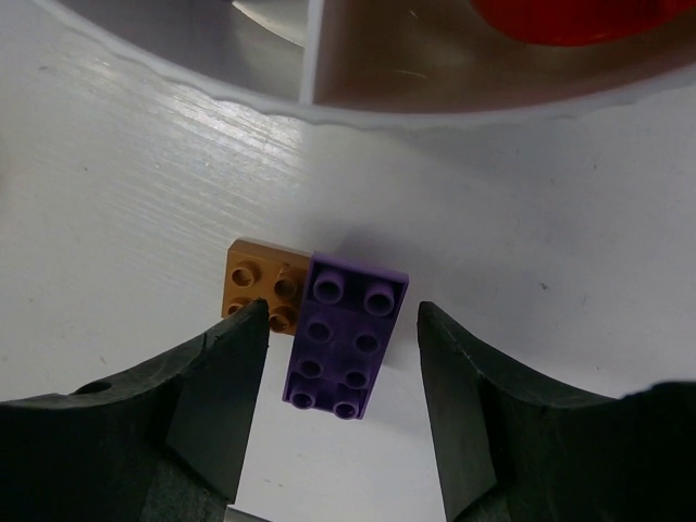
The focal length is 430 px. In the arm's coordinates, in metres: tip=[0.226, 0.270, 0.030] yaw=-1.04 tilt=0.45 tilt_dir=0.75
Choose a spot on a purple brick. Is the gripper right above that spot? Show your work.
Purple brick: at (351, 299)
Going straight down, the gripper lands at: (341, 311)
Offset right in the picture ~ 0.005 m
Offset up in the picture ~ 0.011 m
Picture right, in the arm's axes = (cos(yaw), sin(yaw)) = (cos(-1.04), sin(-1.04)) = (0.506, -0.862)
Picture up, in the arm's axes = (-sin(yaw), cos(yaw)) = (0.862, 0.506)
Move = offset right * picture right + offset up * picture up = 0.005 * (0.506, -0.862) + 0.011 * (0.862, 0.506) = (0.012, 0.001) m
Target = tip + move = (0.226, 0.270) + (0.012, 0.001) = (0.238, 0.271) m
Distance to move = sqrt(0.012**2 + 0.001**2) = 0.012 m
Lined up (within 0.02 m)? 0.012 < 0.02, so yes
